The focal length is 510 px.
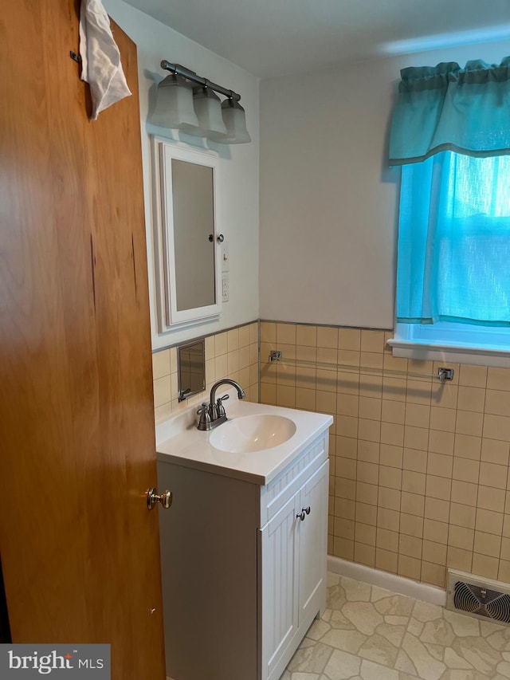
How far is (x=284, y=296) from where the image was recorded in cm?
249

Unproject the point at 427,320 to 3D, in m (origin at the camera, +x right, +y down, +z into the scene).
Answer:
(0.72, -0.08, 2.11)

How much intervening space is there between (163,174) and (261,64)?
79 cm

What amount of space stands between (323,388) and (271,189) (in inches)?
39.2

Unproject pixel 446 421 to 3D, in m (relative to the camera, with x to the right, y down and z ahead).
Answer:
(0.83, 0.35, 2.20)

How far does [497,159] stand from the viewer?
191 centimetres

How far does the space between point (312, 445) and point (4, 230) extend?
1.44m

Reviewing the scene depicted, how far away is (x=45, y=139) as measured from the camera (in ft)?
3.05

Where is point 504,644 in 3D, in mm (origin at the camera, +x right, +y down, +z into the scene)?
(1030, 1259, 2090)

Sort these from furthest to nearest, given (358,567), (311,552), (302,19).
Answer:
(358,567) > (311,552) > (302,19)

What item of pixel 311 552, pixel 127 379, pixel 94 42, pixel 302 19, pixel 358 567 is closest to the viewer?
pixel 94 42

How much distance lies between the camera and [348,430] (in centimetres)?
243

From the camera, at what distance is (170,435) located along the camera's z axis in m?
1.94

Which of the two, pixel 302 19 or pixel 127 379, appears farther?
pixel 302 19

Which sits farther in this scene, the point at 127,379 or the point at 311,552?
the point at 311,552

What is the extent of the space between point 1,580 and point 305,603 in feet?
4.99

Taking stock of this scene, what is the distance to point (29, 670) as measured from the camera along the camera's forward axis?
95 cm

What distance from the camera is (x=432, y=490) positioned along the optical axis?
7.48 feet

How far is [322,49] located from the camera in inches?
79.0

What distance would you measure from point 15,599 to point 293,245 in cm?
188

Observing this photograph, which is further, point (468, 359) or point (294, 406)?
point (294, 406)

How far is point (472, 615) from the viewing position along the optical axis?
2.25 metres

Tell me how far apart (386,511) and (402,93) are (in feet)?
6.03
